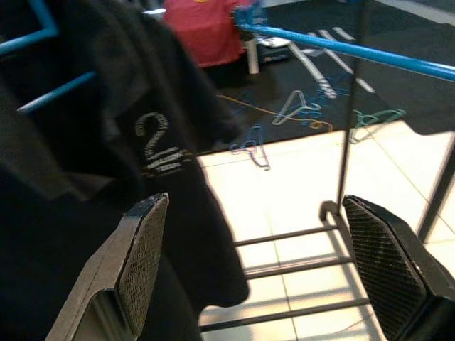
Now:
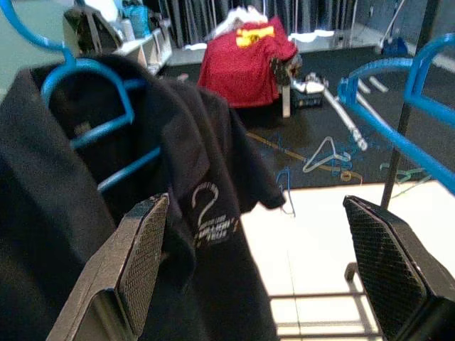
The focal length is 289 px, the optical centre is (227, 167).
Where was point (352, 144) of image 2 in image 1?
[320, 94]
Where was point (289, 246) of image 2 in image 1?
[265, 195]
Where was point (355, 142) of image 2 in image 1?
[323, 92]
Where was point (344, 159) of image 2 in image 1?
[313, 109]
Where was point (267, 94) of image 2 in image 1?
[232, 51]
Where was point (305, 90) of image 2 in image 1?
[271, 45]
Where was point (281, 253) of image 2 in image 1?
[258, 204]
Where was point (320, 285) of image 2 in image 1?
[297, 227]
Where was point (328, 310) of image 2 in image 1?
[305, 249]
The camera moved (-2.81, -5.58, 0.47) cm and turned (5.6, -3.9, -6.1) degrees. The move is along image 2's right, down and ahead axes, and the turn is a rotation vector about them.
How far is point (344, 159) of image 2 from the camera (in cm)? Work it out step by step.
Match in image 1: (313, 109)
Lens distortion: small
With the camera's turn undone = (313, 109) rotated by (-5.6, 3.9, 6.1) degrees = (338, 147)
Shift in y = 147 - 159 = -12 px
Pixels from centre = 147 - 167 = -20 px
Depth = (focal length * move down - pixels from centre * move ahead) / shift = (289 * (-5.58) - (-20) * 0.47) / (-12) = (-1612.62 - (-9.4)) / (-12) = -1603.22 / (-12) = 133.6 cm
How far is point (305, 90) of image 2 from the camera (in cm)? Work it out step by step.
Match in image 1: (271, 45)
Lens distortion: small
With the camera's turn undone = (271, 45) rotated by (-5.6, 3.9, 6.1) degrees = (301, 82)
Shift in y = 82 - 90 = -8 px, too small to triangulate
Depth ~ 175.4 cm
